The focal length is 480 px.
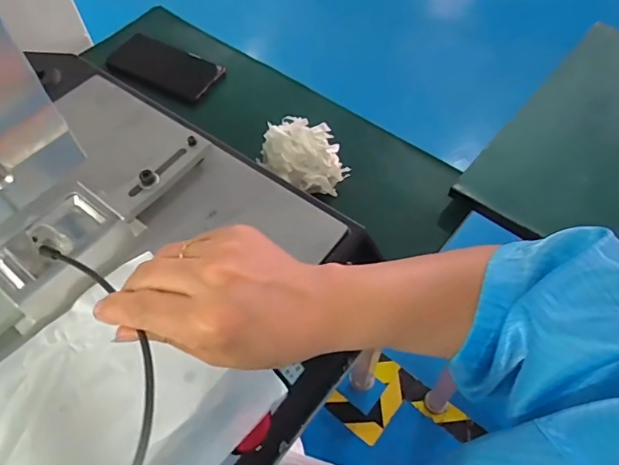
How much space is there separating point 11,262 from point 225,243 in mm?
224

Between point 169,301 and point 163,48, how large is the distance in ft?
1.779

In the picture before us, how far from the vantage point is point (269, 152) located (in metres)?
0.497

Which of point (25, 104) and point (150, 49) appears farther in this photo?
point (150, 49)

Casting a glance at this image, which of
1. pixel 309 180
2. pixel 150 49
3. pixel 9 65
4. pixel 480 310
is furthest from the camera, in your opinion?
pixel 150 49

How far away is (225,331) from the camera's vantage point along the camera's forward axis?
0.780ft

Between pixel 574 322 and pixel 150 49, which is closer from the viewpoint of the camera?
pixel 574 322

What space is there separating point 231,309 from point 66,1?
0.649m

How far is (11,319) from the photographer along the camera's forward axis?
1.226 feet

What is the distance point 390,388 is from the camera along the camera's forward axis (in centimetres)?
106.0

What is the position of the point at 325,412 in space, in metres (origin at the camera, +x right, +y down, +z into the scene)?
(0.035, 0.393, 1.052)

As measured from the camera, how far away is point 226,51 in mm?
668

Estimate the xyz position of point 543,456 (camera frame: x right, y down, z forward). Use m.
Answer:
(0.112, 0.107, 0.230)

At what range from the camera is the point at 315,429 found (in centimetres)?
102.2

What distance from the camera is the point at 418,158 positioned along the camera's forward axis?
56.8 centimetres

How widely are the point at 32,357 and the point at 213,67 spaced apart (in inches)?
17.10

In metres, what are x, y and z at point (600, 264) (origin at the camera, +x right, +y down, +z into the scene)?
(0.167, 0.019, 0.273)

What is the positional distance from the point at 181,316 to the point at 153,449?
146 mm

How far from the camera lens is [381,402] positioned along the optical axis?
105.6 cm

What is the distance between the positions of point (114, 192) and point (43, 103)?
16.0 cm

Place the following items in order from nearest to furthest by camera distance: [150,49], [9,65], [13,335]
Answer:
[9,65] < [13,335] < [150,49]

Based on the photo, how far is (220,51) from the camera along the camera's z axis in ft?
2.192
